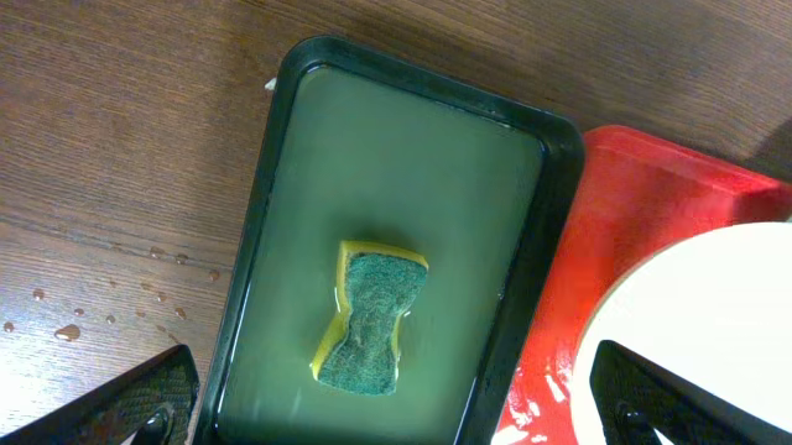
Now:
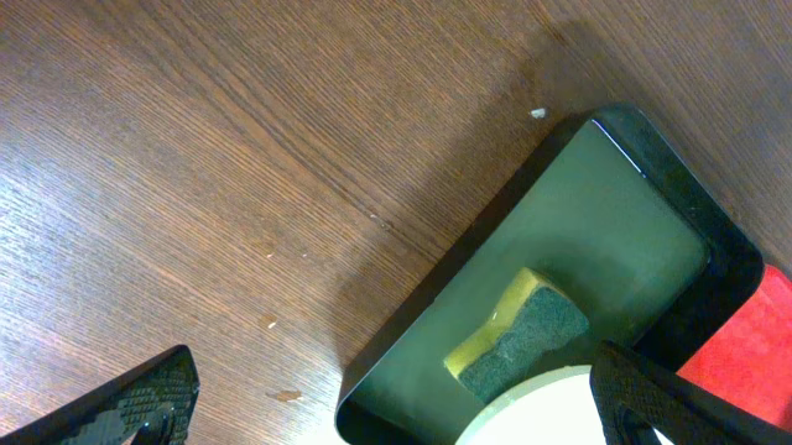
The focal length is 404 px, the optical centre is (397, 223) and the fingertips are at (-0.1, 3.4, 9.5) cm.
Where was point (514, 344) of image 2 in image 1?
[359, 323]
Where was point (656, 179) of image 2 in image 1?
[426, 93]
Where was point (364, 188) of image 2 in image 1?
[136, 234]
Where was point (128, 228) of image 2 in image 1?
out of view
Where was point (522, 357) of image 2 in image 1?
[369, 333]
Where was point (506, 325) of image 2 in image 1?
[348, 307]
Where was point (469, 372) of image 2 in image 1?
[326, 368]
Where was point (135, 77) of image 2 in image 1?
out of view
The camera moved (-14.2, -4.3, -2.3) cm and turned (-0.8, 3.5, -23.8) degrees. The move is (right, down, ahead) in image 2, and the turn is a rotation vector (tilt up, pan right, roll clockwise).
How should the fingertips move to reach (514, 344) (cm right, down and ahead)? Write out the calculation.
Match in image 1: (359, 323)
Lens distortion: small
Without the rotation = (359, 323) rotated by (0.8, -3.5, 23.8) degrees = (298, 289)
Parallax in x = 298 - 514 = -216 px
Pixels from centre = 298 - 397 = -99 px
Depth = (focal length × move right - pixels from centre × move ahead) / parallax = (404 × (-14.2) - (-99) × (-2.3)) / (-216) = (-5736.8 - 227.7) / (-216) = -5964.5 / (-216) = 27.6 cm
Right of the camera = (x - centre x) × depth / focal length = (514 - 397) × 27.6 / 404 = 8.0 cm
Down from the camera = (y - centre y) × depth / focal length = (344 - 223) × 27.6 / 404 = 8.3 cm
Offset = (right, down, depth) - fingertips = (8.0, 8.3, 27.6) - (-0.1, 3.4, 9.5) = (8.1, 4.9, 18.1) cm
Would closing now pinch that exact spot? no
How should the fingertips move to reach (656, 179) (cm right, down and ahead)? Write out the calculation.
Match in image 1: (426, 93)
Lens distortion: small
Without the rotation = (426, 93) rotated by (0.8, -3.5, 23.8) degrees = (453, 105)
Parallax in x = 453 - 656 = -203 px
Pixels from centre = 453 - 397 = 56 px
Depth = (focal length × move right - pixels from centre × move ahead) / parallax = (404 × (-14.2) - 56 × (-2.3)) / (-203) = (-5736.8 - (-128.8)) / (-203) = -5608 / (-203) = 27.6 cm
Right of the camera ≈ 17.9 cm
Down from the camera ≈ -3.0 cm
Offset = (right, down, depth) - fingertips = (17.9, -3.0, 27.6) - (-0.1, 3.4, 9.5) = (18.0, -6.4, 18.1) cm
Would closing now pinch that exact spot? no
